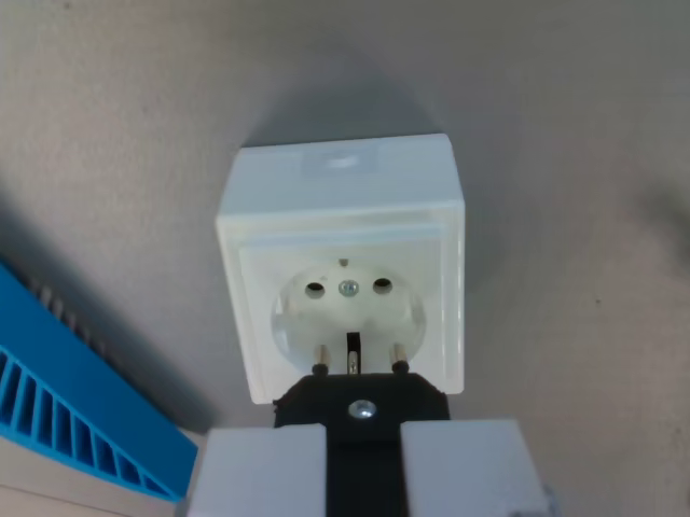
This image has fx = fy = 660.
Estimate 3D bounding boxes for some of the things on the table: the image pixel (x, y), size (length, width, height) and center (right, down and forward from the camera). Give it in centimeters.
white power socket: [323, 242], [6.0, 5.7, 5.1], [0.2, 0.0, 18.8] cm

